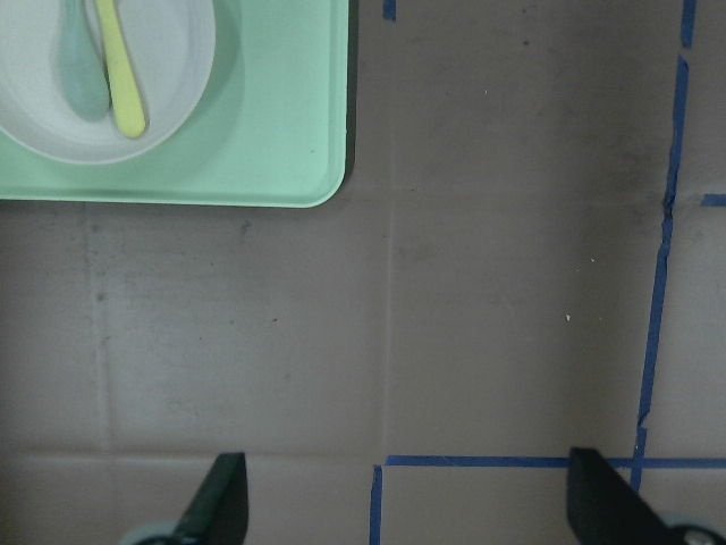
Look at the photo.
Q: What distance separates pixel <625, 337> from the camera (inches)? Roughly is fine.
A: Roughly 18 inches.
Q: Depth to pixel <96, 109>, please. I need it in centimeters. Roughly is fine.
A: Roughly 41 centimeters from the viewpoint.
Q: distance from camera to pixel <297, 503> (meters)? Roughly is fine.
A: I'd say 0.48 meters.
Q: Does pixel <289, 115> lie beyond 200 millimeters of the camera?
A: Yep.
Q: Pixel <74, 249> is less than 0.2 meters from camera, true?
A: Nope.
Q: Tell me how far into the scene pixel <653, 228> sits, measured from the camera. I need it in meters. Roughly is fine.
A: Approximately 0.44 meters.
